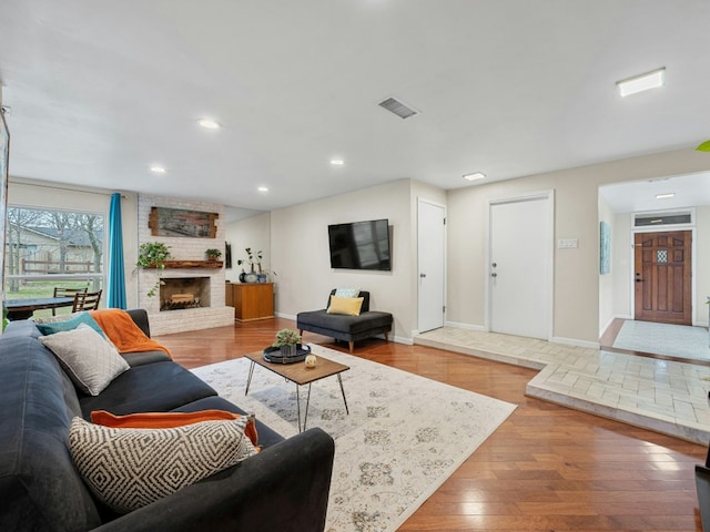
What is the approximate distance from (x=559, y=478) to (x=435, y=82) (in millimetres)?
2644

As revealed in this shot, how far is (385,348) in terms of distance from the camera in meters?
4.46

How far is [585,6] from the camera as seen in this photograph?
154cm

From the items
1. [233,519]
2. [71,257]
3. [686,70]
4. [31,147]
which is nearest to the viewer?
[233,519]

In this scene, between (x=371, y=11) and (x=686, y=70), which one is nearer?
(x=371, y=11)

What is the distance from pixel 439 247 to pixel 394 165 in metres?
1.80

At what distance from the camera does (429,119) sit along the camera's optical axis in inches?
108

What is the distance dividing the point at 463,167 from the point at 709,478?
3532 mm

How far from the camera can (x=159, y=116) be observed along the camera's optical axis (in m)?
2.68

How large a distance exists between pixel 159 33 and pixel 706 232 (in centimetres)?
860

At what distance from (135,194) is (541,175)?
263 inches

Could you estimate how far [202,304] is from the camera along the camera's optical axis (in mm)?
6488

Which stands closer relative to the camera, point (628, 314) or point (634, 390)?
point (634, 390)

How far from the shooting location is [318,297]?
6152 millimetres

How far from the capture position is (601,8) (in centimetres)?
155

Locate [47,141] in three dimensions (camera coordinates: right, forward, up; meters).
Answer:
(-3.20, 3.21, 1.30)

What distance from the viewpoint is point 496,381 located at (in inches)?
126

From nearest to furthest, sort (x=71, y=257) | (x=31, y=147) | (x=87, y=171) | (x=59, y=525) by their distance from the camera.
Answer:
(x=59, y=525) → (x=31, y=147) → (x=87, y=171) → (x=71, y=257)

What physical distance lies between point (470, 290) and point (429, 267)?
819 millimetres

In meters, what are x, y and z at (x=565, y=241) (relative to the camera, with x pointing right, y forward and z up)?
(2.85, 4.18, 0.34)

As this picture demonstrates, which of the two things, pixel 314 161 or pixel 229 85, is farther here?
pixel 314 161

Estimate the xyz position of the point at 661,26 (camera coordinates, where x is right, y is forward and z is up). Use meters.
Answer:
(1.65, 1.66, 1.29)

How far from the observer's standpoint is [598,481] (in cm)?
178
